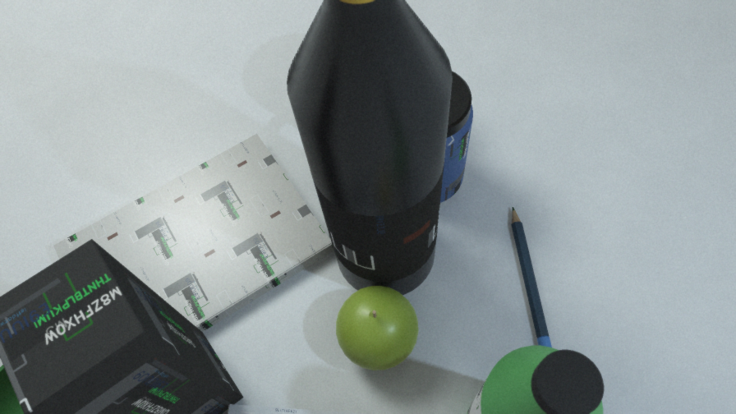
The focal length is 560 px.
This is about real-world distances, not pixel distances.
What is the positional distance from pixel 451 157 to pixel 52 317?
29.8 centimetres

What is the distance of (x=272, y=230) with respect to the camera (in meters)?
0.505

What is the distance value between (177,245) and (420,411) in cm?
25.5

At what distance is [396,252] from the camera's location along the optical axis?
0.400 metres

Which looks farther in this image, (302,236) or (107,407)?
(302,236)

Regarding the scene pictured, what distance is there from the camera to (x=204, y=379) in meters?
0.375

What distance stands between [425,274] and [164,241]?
9.23 inches

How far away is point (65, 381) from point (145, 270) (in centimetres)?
22.7

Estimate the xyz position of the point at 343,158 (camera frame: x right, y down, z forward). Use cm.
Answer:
(-1.3, -2.5, 29.4)

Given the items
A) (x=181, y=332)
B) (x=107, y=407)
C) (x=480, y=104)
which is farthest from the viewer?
(x=480, y=104)

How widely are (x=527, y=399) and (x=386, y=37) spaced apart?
18.7 centimetres

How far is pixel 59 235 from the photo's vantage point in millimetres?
534

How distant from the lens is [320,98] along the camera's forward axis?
273mm

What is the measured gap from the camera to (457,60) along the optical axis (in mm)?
603

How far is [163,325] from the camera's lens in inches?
13.29

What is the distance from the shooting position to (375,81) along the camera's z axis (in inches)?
10.27

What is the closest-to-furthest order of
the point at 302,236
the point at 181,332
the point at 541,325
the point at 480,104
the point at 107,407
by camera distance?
1. the point at 107,407
2. the point at 181,332
3. the point at 541,325
4. the point at 302,236
5. the point at 480,104

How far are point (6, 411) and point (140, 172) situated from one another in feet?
0.770

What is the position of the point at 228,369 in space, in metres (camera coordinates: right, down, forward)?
(-0.115, 0.134, 0.464)

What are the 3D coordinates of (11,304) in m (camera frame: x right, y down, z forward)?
(-0.187, 0.051, 0.296)

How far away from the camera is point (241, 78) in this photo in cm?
61.1
